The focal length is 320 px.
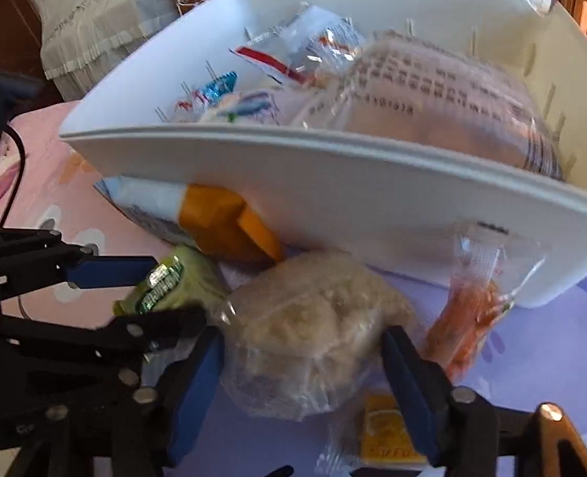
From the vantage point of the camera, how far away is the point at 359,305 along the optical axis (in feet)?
0.351

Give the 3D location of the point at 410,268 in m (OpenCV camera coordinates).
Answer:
(0.051, 0.013, 0.133)

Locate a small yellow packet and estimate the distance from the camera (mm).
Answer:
(386,433), 102 mm

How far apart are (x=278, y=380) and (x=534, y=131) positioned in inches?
4.90

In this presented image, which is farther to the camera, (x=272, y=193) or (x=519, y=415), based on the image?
(x=272, y=193)

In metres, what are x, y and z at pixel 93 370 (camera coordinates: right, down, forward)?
(-0.073, 0.047, 0.092)

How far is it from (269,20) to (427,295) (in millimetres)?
312

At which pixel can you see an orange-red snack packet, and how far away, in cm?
(469, 323), 9.4 cm

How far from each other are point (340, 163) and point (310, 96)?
0.089 m

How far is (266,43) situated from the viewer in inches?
8.33

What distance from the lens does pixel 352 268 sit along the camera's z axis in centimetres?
12.0

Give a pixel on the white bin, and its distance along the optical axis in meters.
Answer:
(354,202), 0.103 meters

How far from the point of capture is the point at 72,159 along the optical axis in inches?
13.39

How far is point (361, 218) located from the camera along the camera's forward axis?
11.1cm

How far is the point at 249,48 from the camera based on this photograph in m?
0.220

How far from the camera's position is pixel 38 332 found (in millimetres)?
86

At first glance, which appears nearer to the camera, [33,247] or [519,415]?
[519,415]

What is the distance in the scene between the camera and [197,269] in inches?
6.45

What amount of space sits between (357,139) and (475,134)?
4.2 cm

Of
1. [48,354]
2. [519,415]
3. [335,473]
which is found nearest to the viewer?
[519,415]
